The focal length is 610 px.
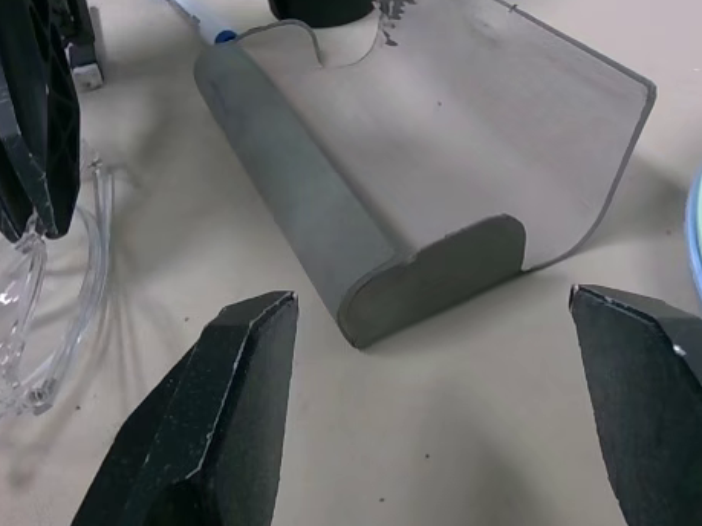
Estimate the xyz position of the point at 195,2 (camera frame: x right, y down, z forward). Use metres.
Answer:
(-0.080, -0.133, 0.306)

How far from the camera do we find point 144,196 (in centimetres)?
21.2

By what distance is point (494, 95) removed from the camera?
208 millimetres

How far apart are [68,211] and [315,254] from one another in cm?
7.5

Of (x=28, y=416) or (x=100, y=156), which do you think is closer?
(x=28, y=416)

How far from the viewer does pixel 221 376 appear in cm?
7.3

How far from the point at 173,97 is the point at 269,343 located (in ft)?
0.658

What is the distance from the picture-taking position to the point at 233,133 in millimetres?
207

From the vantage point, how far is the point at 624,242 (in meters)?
0.178

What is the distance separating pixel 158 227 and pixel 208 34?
0.409ft

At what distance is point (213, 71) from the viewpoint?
22.2 centimetres

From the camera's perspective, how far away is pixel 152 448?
0.216ft

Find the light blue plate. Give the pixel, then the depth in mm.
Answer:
(695, 248), 140 mm

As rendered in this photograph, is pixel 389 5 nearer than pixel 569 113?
No

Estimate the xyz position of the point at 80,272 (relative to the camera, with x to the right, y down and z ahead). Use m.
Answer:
(-0.083, 0.003, 0.187)

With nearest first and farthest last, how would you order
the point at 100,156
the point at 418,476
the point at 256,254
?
the point at 418,476, the point at 256,254, the point at 100,156

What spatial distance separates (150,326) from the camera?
17.2 centimetres

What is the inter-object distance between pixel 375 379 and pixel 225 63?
0.439 ft
